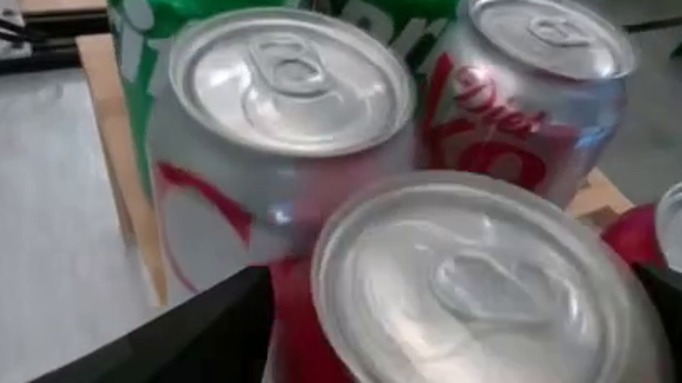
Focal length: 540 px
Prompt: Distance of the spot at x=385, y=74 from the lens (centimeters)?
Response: Looks like 12.9 centimeters.

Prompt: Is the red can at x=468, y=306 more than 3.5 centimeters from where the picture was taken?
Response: Yes.

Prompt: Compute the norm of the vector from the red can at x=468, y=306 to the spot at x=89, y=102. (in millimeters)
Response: Just about 513 millimeters.

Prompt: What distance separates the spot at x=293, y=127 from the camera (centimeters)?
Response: It's 11.4 centimeters away.

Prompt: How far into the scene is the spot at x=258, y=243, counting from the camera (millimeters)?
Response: Approximately 117 millimeters.

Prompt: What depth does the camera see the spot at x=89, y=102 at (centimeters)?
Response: It's 52.3 centimeters away.

